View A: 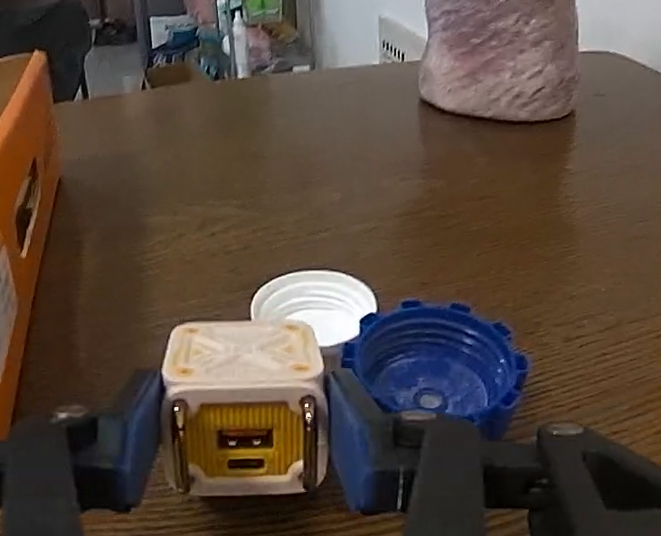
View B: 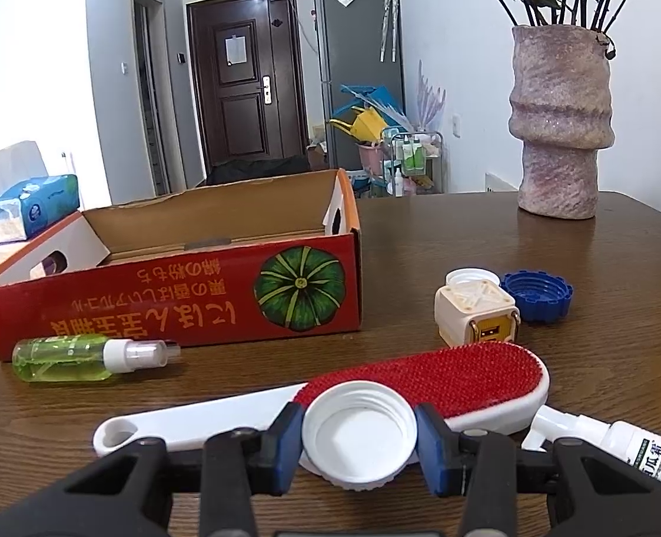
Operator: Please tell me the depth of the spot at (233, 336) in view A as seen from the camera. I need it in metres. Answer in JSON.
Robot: {"result_m": 0.140}
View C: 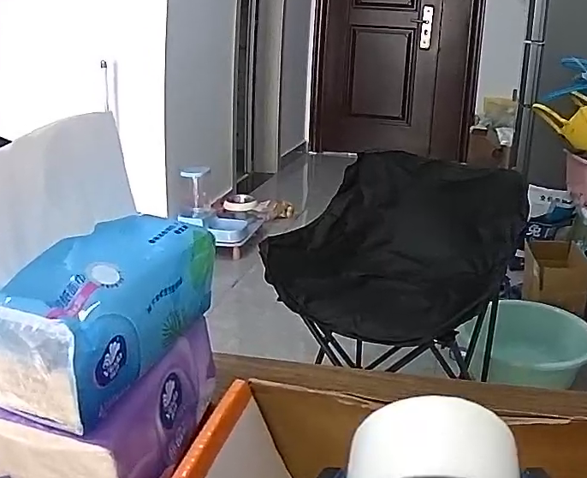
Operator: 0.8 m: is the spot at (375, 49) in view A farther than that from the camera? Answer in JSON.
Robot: {"result": true}
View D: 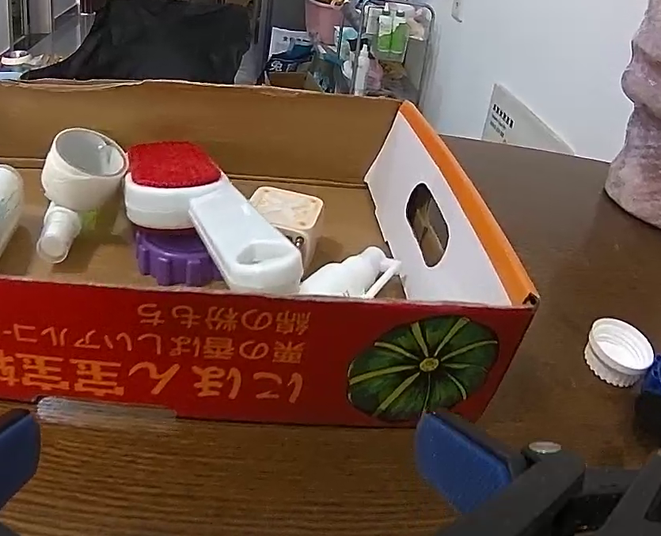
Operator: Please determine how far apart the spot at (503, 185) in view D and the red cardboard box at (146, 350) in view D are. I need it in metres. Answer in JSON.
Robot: {"result_m": 0.364}
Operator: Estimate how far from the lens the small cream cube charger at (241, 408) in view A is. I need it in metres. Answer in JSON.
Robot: {"result_m": 0.125}
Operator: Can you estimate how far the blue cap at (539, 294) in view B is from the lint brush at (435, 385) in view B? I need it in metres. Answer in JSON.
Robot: {"result_m": 0.139}
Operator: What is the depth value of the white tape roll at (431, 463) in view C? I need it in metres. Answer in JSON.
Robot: {"result_m": 0.124}
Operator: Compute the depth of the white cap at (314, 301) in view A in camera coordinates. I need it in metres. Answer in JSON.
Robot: {"result_m": 0.223}
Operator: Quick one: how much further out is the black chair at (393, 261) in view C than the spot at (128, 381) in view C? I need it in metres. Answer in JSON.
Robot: {"result_m": 1.257}
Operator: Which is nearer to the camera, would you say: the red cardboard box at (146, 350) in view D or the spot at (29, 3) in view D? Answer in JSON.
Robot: {"result": "red cardboard box at (146, 350) in view D"}
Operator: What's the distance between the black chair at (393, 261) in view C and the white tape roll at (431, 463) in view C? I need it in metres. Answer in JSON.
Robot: {"result_m": 1.428}
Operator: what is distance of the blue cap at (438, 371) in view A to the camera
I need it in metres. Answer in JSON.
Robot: {"result_m": 0.190}
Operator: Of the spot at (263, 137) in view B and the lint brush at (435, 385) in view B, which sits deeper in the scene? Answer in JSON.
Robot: {"result": "spot at (263, 137) in view B"}
